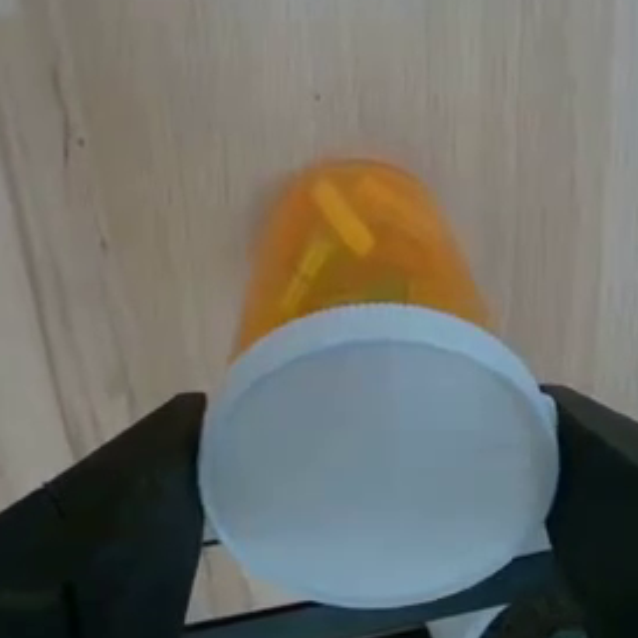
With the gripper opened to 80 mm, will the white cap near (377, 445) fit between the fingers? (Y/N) Y
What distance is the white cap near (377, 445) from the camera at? Roughly 0.090 m
